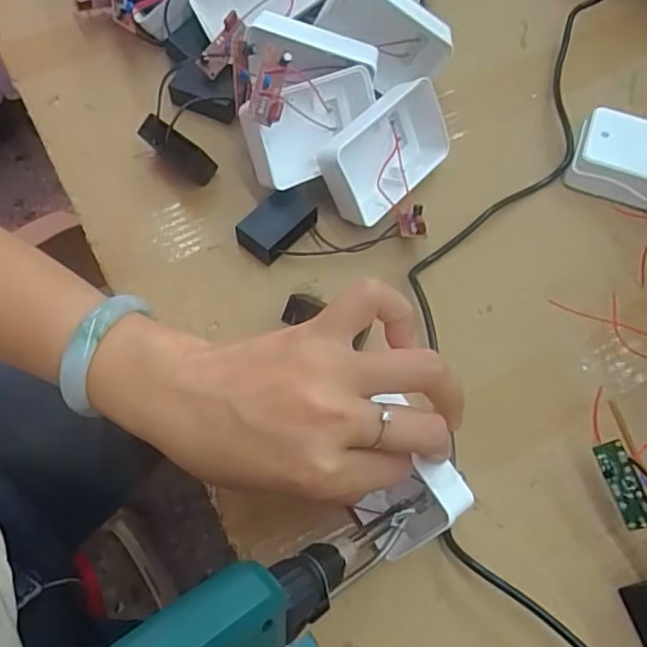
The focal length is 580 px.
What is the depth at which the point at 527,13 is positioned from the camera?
1.638ft

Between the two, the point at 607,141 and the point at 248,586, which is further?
the point at 607,141

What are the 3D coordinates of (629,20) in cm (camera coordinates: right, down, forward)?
(25.0, -24.6, 50.9)

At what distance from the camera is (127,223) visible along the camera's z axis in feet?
1.272

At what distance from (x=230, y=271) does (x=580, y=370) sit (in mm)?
225

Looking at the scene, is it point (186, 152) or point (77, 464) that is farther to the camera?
point (77, 464)

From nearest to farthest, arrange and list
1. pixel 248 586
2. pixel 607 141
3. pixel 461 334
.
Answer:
pixel 248 586 → pixel 461 334 → pixel 607 141

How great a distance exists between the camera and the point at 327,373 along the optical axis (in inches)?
8.87

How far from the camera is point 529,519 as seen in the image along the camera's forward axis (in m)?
0.314

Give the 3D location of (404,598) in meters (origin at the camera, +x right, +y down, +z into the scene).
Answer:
(0.042, 0.143, 0.292)

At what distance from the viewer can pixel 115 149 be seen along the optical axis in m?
0.414

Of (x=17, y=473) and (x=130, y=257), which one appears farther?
(x=17, y=473)

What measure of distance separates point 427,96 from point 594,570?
300mm

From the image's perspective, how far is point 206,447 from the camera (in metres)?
0.232

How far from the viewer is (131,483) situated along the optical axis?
1.560ft

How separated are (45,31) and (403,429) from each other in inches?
17.28

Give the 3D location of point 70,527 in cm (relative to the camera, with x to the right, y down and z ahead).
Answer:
(-20.6, 16.6, 44.8)

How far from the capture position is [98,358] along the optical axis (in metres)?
0.252

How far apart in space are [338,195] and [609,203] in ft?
0.616

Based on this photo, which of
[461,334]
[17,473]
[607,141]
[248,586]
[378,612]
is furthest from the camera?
[17,473]

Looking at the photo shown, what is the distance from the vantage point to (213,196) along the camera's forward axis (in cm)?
40.0

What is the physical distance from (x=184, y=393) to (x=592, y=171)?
0.322 meters

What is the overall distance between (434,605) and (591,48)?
44.1 cm
